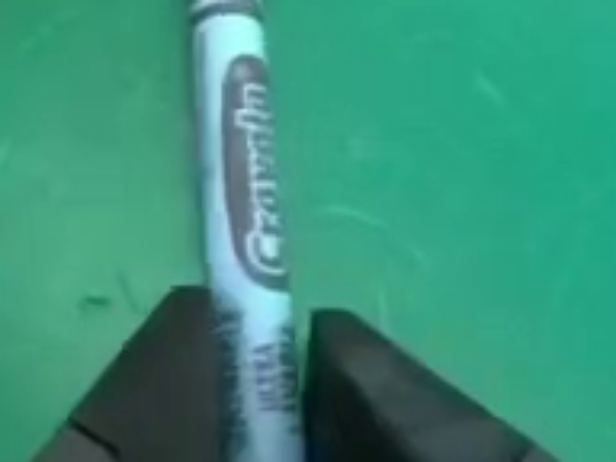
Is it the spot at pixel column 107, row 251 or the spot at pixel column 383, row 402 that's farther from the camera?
The spot at pixel column 107, row 251.
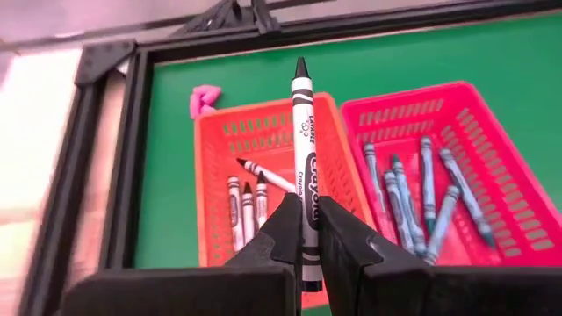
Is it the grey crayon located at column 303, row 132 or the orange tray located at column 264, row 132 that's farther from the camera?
The orange tray.
